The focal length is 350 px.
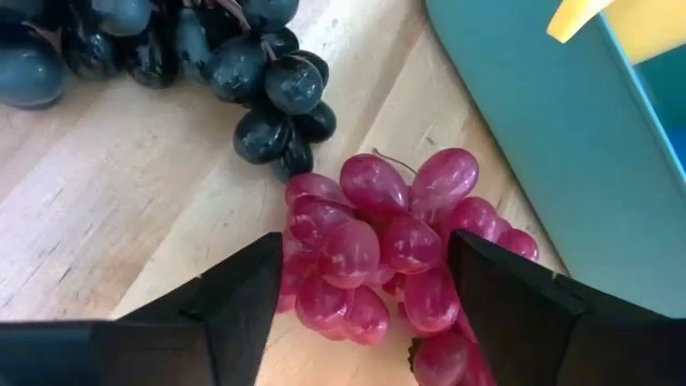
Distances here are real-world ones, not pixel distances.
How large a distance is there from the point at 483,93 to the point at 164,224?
0.15 meters

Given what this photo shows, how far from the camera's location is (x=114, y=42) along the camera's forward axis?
10.7 cm

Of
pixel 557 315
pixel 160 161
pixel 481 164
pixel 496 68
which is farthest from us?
pixel 481 164

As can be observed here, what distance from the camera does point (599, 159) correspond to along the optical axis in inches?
5.47

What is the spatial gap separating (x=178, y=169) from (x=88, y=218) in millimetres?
31

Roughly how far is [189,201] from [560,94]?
149 millimetres

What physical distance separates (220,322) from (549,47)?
0.15 m

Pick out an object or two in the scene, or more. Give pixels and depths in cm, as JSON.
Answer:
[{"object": "desk", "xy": [129, 204], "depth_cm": 11.7}, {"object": "red grapes", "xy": [398, 241], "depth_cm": 9.7}]

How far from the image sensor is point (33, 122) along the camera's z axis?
0.11 m

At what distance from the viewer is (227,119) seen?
0.442ft

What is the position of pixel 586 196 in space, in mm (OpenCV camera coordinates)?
(109, 3, 153)

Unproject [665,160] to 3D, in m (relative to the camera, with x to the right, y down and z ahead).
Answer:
(0.112, -0.010, 0.119)

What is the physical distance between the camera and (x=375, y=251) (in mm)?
95

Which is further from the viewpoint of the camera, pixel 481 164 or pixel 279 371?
pixel 481 164

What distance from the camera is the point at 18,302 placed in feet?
0.33

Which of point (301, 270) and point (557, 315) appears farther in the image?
point (301, 270)

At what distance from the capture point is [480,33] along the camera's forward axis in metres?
0.16

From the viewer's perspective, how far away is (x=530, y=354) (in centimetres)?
7.0
